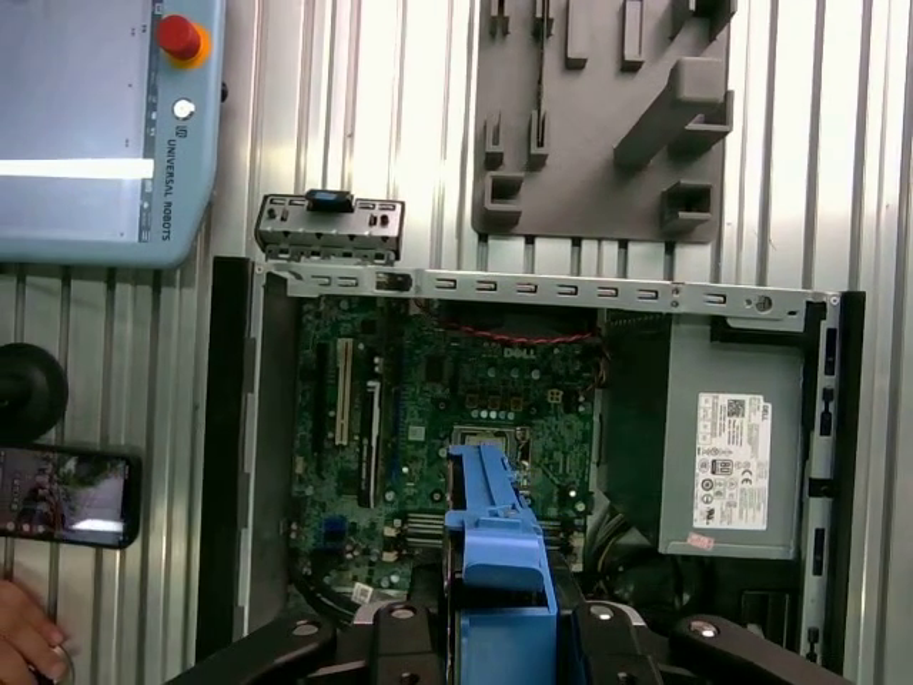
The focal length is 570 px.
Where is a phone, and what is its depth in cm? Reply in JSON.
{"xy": [72, 495], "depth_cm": 46.9}
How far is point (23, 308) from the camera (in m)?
0.481
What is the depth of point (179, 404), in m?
0.481
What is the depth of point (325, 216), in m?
0.348
